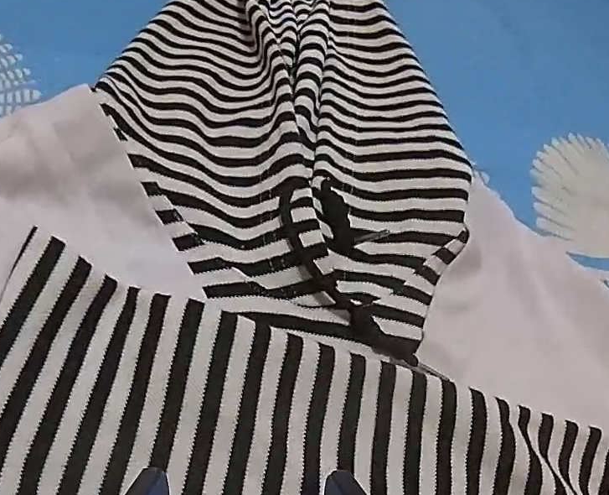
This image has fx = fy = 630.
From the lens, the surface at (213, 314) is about 28.2 cm away.
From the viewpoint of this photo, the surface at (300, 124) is 37.1 cm away.
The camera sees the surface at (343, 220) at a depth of 34.0 cm.
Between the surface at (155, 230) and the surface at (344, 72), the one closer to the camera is the surface at (155, 230).
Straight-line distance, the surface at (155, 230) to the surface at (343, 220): 10.2 cm.
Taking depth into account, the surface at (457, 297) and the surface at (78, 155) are 21.8 cm apart.
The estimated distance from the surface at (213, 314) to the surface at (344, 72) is 22.8 cm.
